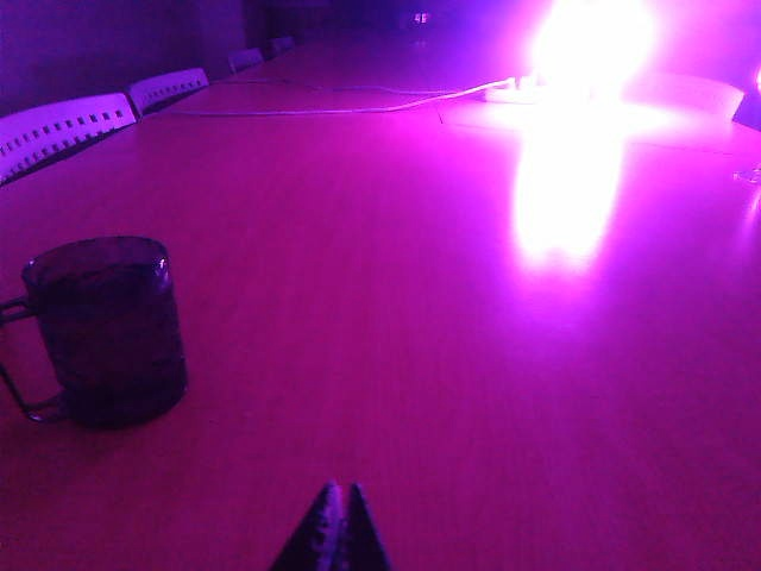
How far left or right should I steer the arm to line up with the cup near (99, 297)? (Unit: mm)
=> left: 151mm
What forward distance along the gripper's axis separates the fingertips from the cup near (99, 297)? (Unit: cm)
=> 18.2cm
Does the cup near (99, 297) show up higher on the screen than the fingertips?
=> yes
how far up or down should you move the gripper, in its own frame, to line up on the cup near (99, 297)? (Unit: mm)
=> down: 79mm
